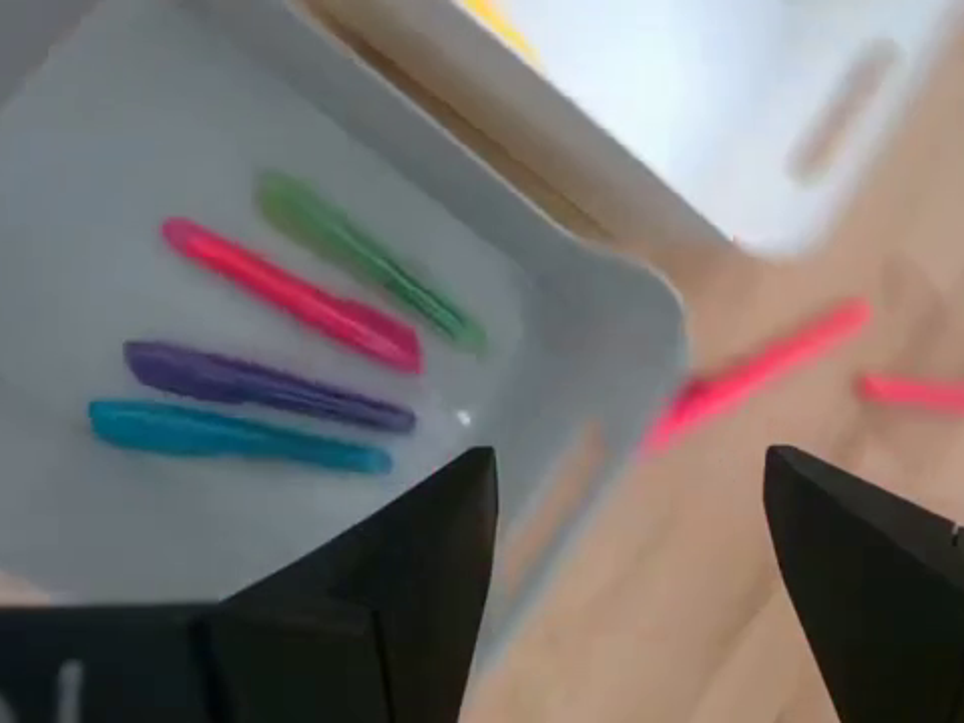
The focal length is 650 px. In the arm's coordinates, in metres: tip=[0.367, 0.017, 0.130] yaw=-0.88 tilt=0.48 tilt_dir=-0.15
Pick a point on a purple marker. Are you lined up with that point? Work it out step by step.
Purple marker: pixel (199, 374)
Going straight down, the gripper lands at: (471, 409)
Error right in the image ≈ -0.087 m
Error up in the image ≈ 0.015 m
Image right, in the arm's axes = (cos(yaw), sin(yaw)) = (cos(-0.88), sin(-0.88)) = (0.637, -0.771)
Image up, in the arm's axes = (-sin(yaw), cos(yaw)) = (0.771, 0.637)
Move = error right × image right + error up × image up = -0.087 × (0.637, -0.771) + 0.015 × (0.771, 0.637) = (-0.044, 0.077) m
Target = tip + move = (0.367, 0.017) + (-0.044, 0.077) = (0.323, 0.094) m
Length of the move = √((-0.044)² + 0.077²) = 0.089 m
Lined up (within 0.02 m)? 0.089 ≥ 0.02, so no
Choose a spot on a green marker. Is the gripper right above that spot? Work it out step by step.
Green marker: pixel (302, 213)
Going straight down, the gripper lands at: (471, 409)
Error right in the image ≈ -0.055 m
Error up in the image ≈ 0.066 m
Image right, in the arm's axes = (cos(yaw), sin(yaw)) = (cos(-0.88), sin(-0.88)) = (0.637, -0.771)
Image up, in the arm's axes = (-sin(yaw), cos(yaw)) = (0.771, 0.637)
Move = error right × image right + error up × image up = -0.055 × (0.637, -0.771) + 0.066 × (0.771, 0.637) = (0.016, 0.084) m
Target = tip + move = (0.367, 0.017) + (0.016, 0.084) = (0.383, 0.101) m
Length of the move = √(0.016² + 0.084²) = 0.086 m
Lined up (within 0.02 m)? 0.086 ≥ 0.02, so no
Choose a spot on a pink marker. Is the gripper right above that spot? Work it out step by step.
Pink marker: pixel (713, 394)
Going straight down, the gripper lands at: (471, 409)
Error right in the image ≈ 0.101 m
Error up in the image ≈ 0.002 m
Image right, in the arm's axes = (cos(yaw), sin(yaw)) = (cos(-0.88), sin(-0.88)) = (0.637, -0.771)
Image up, in the arm's axes = (-sin(yaw), cos(yaw)) = (0.771, 0.637)
Move = error right × image right + error up × image up = 0.101 × (0.637, -0.771) + 0.002 × (0.771, 0.637) = (0.066, -0.077) m
Target = tip + move = (0.367, 0.017) + (0.066, -0.077) = (0.433, -0.060) m
Length of the move = √(0.066² + (-0.077)²) = 0.101 m
Lined up (within 0.02 m)? 0.101 ≥ 0.02, so no
